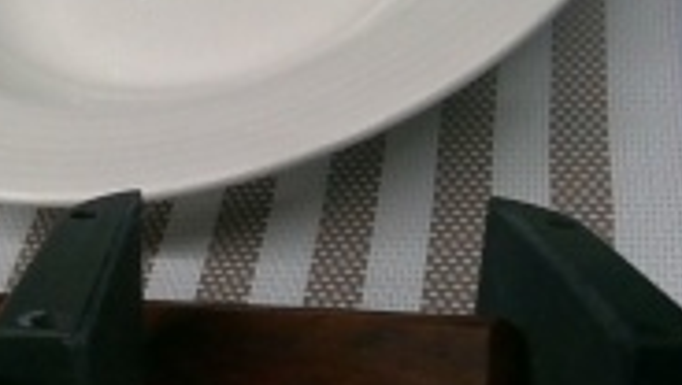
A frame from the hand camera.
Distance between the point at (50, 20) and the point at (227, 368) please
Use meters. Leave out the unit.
0.155
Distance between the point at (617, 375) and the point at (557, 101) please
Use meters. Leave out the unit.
0.120
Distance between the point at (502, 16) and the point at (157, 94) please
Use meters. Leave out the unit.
0.085
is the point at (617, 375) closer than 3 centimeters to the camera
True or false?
False
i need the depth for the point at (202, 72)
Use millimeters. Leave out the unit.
196
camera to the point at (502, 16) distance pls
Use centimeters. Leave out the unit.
15.3
